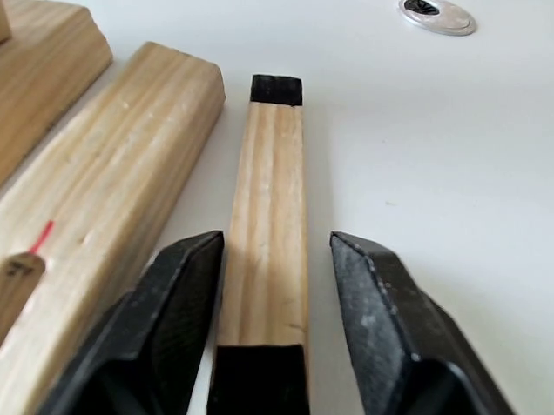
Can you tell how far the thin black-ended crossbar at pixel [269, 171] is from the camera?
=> ~0.102 m
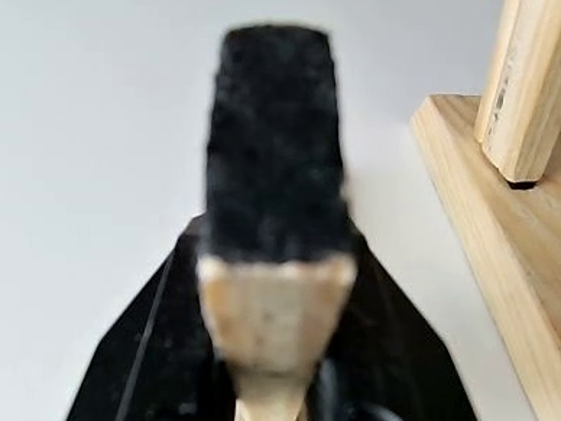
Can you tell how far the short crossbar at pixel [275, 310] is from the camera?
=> ~0.053 m
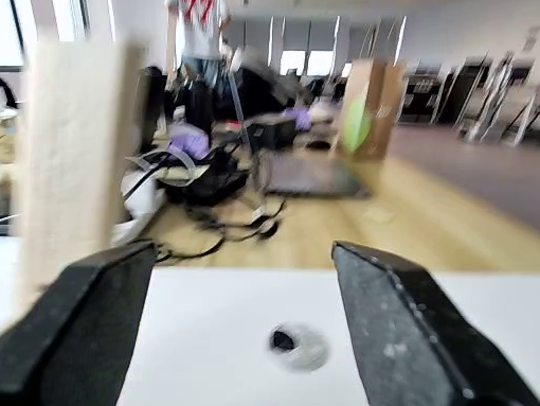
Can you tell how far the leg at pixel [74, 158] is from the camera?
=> ~0.128 m
